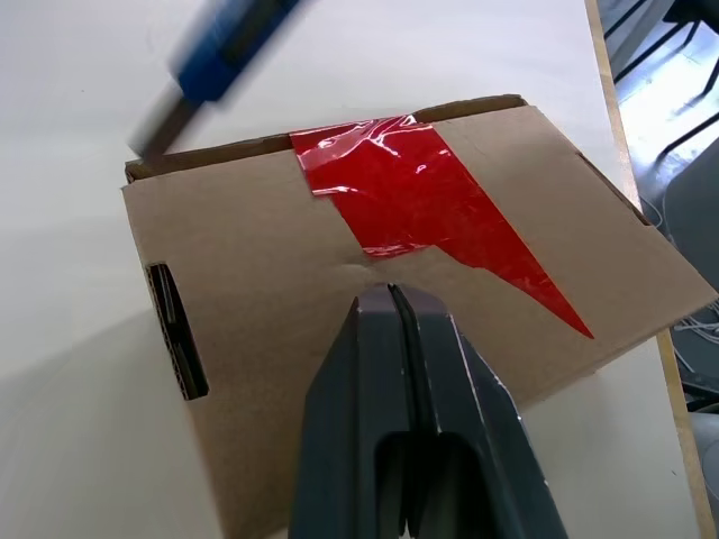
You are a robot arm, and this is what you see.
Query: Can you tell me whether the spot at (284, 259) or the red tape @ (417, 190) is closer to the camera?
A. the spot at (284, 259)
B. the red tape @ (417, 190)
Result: A
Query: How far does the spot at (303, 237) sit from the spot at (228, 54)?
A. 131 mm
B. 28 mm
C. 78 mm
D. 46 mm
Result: D
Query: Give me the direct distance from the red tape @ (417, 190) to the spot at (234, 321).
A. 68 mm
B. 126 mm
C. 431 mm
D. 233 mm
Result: A
